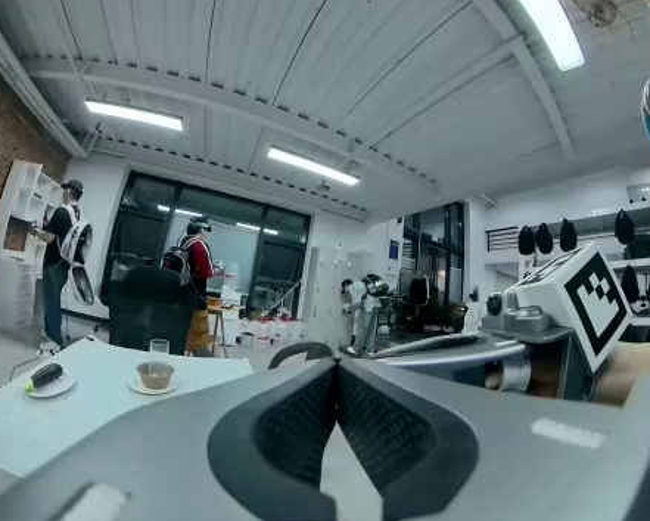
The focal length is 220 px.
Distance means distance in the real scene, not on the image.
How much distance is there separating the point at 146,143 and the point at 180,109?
1.34 meters

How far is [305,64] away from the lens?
1501mm

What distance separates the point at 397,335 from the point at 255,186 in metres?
4.09

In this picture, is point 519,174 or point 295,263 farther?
point 295,263

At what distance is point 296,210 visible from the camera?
4.47 metres

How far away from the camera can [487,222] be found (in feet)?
19.33

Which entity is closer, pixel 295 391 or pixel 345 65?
pixel 295 391

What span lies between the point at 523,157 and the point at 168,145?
504.9 cm

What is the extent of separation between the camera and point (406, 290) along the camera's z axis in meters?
5.39

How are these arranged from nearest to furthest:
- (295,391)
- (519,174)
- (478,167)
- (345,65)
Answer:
(295,391) → (345,65) → (519,174) → (478,167)

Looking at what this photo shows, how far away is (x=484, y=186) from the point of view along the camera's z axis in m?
2.56

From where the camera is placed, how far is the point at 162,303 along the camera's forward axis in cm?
112.6

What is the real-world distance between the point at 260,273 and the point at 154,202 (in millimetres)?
2342

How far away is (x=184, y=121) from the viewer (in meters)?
2.30

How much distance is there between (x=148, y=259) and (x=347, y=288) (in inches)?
138.07

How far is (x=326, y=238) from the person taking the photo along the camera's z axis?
445.6cm

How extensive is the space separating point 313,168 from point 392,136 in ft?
3.33

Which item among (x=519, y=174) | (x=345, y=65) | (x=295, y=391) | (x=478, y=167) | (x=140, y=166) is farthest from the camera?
(x=140, y=166)

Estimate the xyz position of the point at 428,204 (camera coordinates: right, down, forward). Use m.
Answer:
(1.733, -0.940, 3.453)

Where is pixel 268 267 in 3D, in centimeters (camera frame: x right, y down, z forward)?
(-108.6, 14.5, 425.1)

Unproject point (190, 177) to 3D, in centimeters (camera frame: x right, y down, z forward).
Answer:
(-232.3, -140.4, 338.6)

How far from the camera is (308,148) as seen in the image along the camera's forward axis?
276.1 cm
